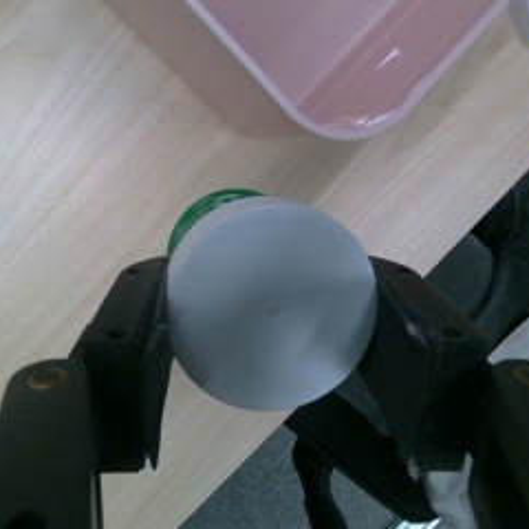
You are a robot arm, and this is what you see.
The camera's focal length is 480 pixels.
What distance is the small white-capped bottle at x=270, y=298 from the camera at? That's 0.089m.
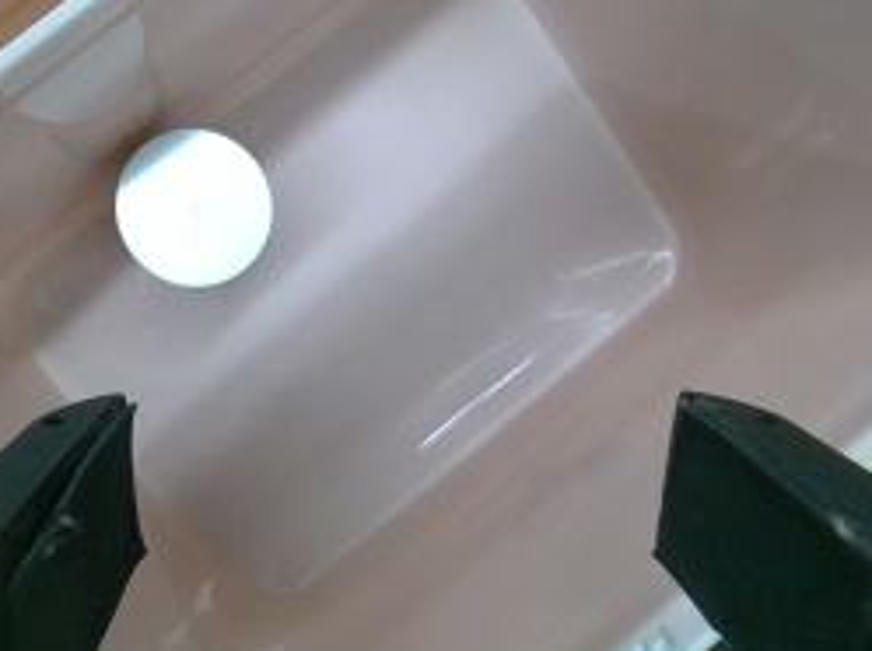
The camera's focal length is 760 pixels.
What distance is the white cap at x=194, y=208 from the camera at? That's 0.196m.
